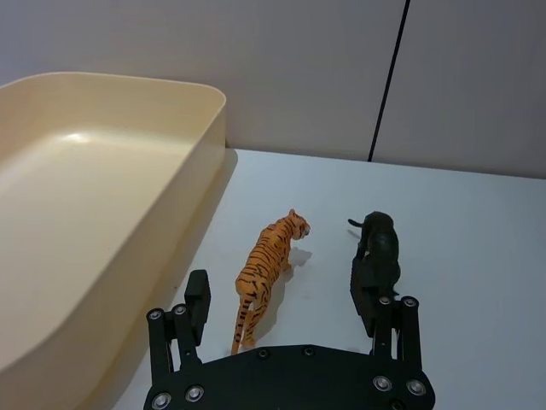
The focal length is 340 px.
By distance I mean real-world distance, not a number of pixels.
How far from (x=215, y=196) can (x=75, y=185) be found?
0.153 meters

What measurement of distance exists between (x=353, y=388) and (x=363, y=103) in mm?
332

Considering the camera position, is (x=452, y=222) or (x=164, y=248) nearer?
(x=164, y=248)

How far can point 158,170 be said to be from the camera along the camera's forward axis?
1.266 feet

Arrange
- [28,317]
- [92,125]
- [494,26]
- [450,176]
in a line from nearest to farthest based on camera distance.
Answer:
[28,317] < [494,26] < [450,176] < [92,125]

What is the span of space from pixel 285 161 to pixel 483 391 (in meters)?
0.288

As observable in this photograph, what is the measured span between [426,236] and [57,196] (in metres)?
0.375

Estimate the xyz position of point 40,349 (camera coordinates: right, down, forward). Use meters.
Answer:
(-0.102, 0.063, 0.146)

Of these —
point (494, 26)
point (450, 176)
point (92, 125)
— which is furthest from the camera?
point (92, 125)

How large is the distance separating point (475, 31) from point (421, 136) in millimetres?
114

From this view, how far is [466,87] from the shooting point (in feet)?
1.139

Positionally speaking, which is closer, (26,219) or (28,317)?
(28,317)

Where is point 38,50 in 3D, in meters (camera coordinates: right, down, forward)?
(-0.274, -0.182, 0.391)

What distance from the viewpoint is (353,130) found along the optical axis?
398 millimetres

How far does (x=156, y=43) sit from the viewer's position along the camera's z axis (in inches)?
14.43

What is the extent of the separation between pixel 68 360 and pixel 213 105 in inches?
11.53

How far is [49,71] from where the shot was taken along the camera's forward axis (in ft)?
1.335

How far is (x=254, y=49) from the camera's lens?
1.166ft

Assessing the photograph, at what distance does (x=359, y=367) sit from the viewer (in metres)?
0.107

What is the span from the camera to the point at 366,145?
16.07 inches

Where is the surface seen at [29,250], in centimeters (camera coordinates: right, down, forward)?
(-21.4, 4.0, 29.4)

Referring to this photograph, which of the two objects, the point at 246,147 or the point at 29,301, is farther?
the point at 246,147

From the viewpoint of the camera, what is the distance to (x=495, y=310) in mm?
258
